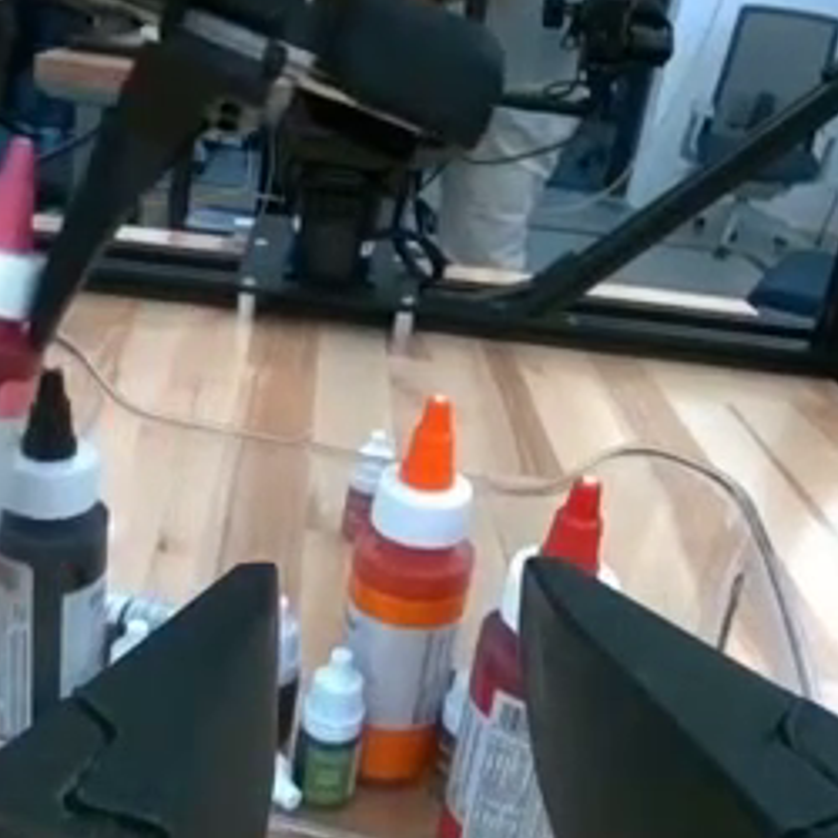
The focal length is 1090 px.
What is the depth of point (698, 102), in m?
4.45
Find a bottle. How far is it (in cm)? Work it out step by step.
Pixel: (410, 581)
Endpoints: (350, 589), (467, 589)
Size in pixels = 467 - 350 = 117 px
Real size ~ 3.4 cm
Distance = focal length * real size / size in pixels = 1090 * 3.4 / 117 = 31.7 cm
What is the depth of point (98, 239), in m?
0.25
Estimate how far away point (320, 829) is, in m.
0.32
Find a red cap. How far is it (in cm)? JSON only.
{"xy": [574, 531], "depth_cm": 26.9}
